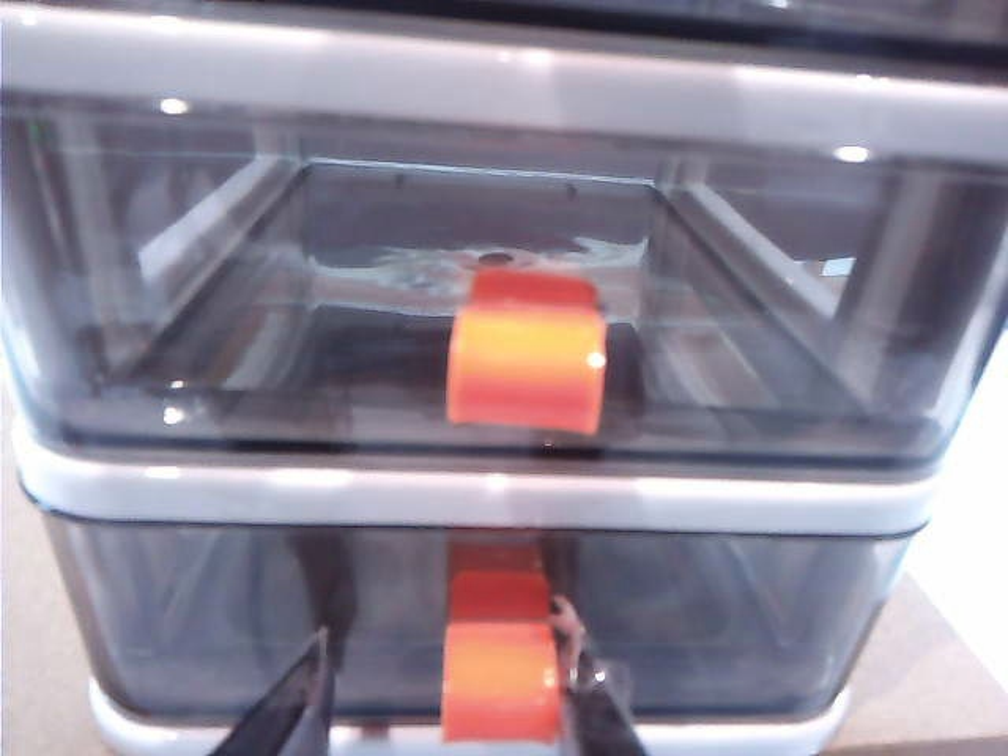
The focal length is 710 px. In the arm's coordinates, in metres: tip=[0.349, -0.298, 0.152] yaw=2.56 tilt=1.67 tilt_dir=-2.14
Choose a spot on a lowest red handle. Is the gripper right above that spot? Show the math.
Lowest red handle: at (501, 676)
Going straight down, the gripper lands at: (447, 666)
Error right in the picture ≈ 0.008 m
Error up in the picture ≈ -0.001 m
Picture right, in the arm's axes = (cos(yaw), sin(yaw)) = (cos(2.56), sin(2.56)) = (-0.836, 0.549)
Picture up, in the arm's axes = (-sin(yaw), cos(yaw)) = (-0.549, -0.836)
Move = error right × picture right + error up × picture up = 0.008 × (-0.836, 0.549) + (-0.001) × (-0.549, -0.836) = (-0.006, 0.005) m
Target = tip + move = (0.349, -0.298) + (-0.006, 0.005) = (0.343, -0.293) m
Distance to move = √((-0.006)² + 0.005²) = 0.008 m
Lined up (within 0.02 m)? 0.008 < 0.02, so yes
